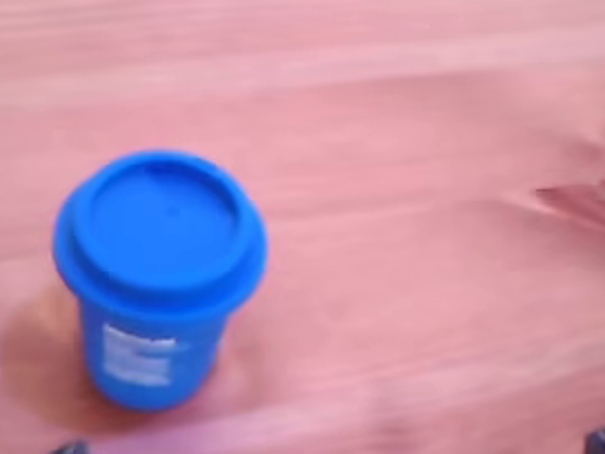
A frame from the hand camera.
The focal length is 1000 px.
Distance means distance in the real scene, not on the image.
* **the spot at pixel [497, 303] to the spot at pixel [32, 323] dist:** 10.1 cm
* **the spot at pixel [303, 65] to the spot at pixel [239, 225] dist:** 10.9 cm
* **the spot at pixel [588, 334] to the spot at pixel [417, 145] dist:** 6.6 cm
* **camera range to the spot at pixel [239, 225]:** 17.1 cm
* **camera range to the spot at pixel [303, 65]:** 27.1 cm
* **lens-to-spot at pixel [223, 288] distance:** 16.7 cm
